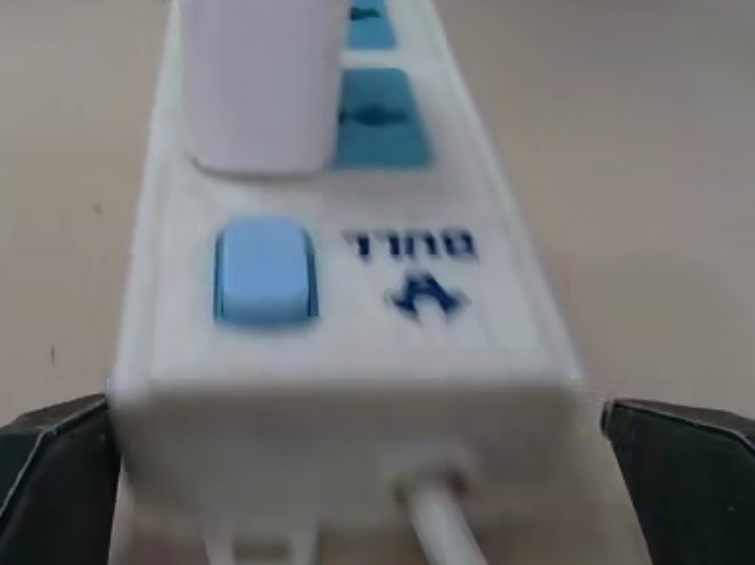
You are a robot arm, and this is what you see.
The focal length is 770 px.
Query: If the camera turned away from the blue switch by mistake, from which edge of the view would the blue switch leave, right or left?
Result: Left
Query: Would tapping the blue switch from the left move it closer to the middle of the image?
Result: Yes
